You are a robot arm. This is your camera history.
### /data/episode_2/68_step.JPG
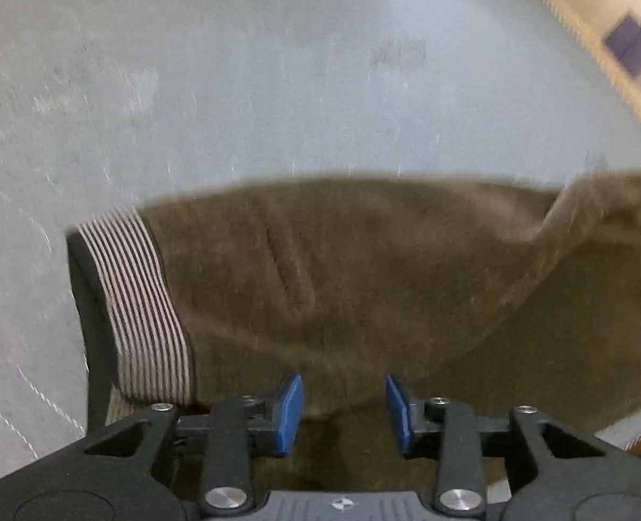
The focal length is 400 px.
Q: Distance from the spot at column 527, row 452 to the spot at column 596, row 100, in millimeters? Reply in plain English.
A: Straight-line distance, the spot at column 596, row 100 to the spot at column 527, row 452: 999 mm.
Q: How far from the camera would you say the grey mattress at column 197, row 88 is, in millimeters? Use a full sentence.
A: The grey mattress at column 197, row 88 sits 333 mm from the camera.
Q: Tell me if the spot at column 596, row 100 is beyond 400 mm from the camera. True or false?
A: True
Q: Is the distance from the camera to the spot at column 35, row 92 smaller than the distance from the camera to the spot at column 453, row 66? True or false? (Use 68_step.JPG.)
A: True
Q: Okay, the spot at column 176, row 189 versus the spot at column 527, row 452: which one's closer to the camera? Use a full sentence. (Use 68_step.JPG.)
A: Weighing the spot at column 176, row 189 against the spot at column 527, row 452 for camera distance, the nearer is the spot at column 527, row 452.
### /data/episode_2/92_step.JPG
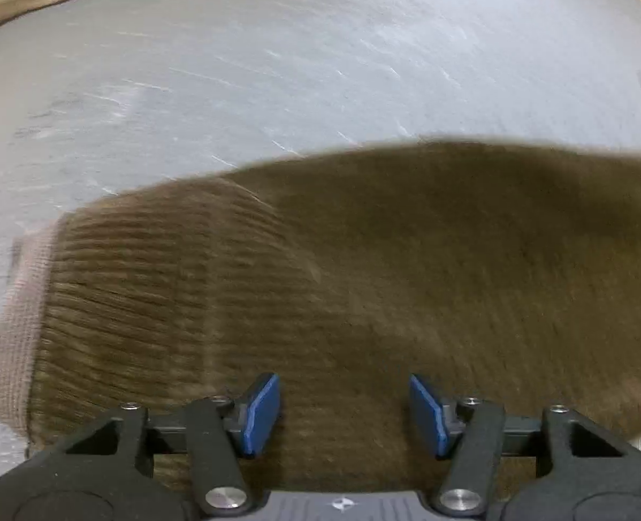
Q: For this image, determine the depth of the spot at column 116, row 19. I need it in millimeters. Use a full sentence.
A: From where the picture was taken, the spot at column 116, row 19 is about 419 mm away.
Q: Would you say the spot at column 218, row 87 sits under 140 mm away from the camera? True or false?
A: False
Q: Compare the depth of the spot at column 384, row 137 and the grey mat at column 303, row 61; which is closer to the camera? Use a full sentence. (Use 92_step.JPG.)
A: Of the spot at column 384, row 137 and the grey mat at column 303, row 61, the shallower in depth is the spot at column 384, row 137.
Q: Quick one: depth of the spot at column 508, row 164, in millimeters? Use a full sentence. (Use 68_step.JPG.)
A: The distance between the camera and the spot at column 508, row 164 comes out to 438 mm.
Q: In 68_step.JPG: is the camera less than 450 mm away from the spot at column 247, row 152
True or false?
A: True
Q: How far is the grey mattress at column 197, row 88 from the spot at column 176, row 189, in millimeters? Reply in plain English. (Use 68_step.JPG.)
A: Straight-line distance, the grey mattress at column 197, row 88 to the spot at column 176, row 189: 118 mm.
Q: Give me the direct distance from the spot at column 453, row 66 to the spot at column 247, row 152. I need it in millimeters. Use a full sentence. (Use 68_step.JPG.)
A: The direct distance between the spot at column 453, row 66 and the spot at column 247, row 152 works out to 374 mm.
